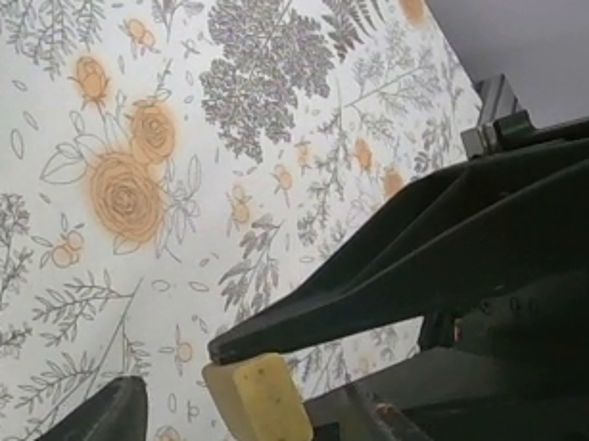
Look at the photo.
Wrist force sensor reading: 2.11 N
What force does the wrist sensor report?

2.11 N

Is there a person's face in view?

No, there is no face in view.

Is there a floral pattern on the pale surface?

Yes, the pale surface is printed with flowers and leafy sprigs.

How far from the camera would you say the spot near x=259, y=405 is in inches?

6.5 inches

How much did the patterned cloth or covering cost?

Can't tell from a photo.

